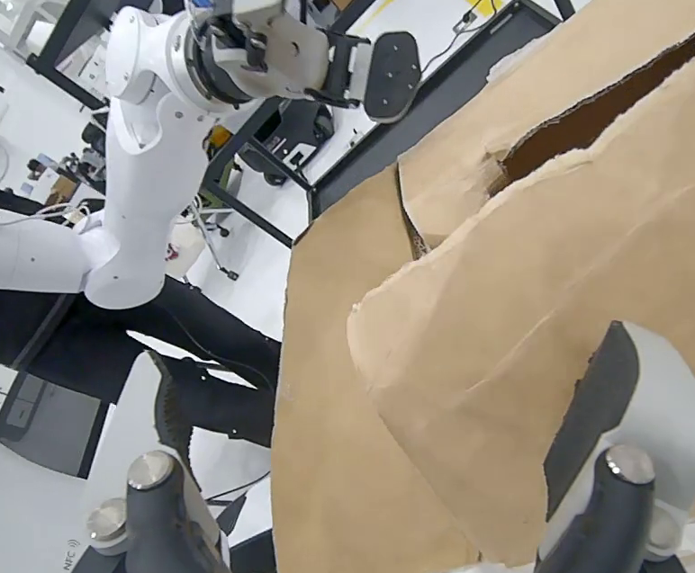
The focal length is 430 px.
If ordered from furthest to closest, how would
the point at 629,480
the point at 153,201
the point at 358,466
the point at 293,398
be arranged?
the point at 153,201
the point at 293,398
the point at 358,466
the point at 629,480

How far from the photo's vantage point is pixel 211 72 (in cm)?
34.4

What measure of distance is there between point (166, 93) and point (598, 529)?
437 mm

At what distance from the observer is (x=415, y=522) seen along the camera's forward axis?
0.18m

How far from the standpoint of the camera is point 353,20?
2.390ft

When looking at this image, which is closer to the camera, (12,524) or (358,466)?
(358,466)

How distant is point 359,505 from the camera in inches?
8.09

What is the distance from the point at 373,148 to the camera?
1100mm

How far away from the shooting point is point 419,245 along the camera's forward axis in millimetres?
285

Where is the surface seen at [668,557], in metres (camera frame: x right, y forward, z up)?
(0.054, 0.065, -0.047)

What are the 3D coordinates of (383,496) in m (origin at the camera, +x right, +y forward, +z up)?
(0.016, 0.199, -0.100)

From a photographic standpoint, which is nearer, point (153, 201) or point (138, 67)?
point (138, 67)

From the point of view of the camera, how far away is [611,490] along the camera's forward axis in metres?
0.06

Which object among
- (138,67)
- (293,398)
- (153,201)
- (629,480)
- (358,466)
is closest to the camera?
(629,480)

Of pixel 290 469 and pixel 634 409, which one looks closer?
pixel 634 409

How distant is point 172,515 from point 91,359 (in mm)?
917

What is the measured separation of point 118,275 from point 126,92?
9.63 inches

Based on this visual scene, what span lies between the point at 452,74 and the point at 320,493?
3.282 ft

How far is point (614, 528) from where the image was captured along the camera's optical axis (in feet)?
0.18

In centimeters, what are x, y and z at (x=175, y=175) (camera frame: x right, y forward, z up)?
(-17.3, 46.4, 10.6)

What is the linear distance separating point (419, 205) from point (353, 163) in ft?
2.93

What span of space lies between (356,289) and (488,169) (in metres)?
0.12

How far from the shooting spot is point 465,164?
0.876 ft
